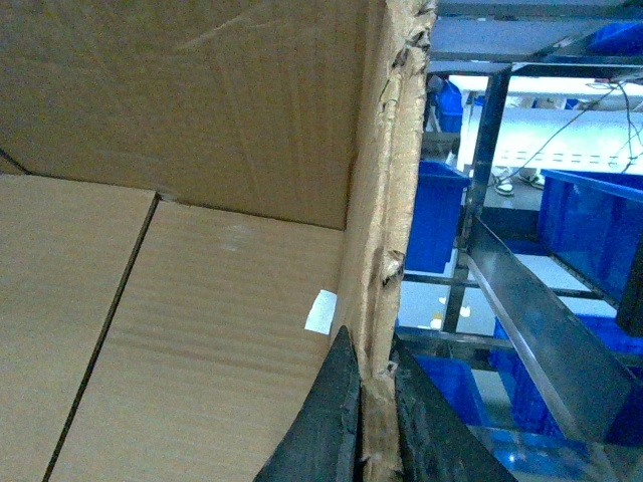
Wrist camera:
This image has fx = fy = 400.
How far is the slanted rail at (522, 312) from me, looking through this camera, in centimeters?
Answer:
Depth: 59.2 cm.
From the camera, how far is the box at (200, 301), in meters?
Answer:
Looks like 0.278 m.
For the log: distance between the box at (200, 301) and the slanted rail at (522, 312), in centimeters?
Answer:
My estimate is 49.2 cm.
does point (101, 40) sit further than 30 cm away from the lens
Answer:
No
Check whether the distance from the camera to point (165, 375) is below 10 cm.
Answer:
No
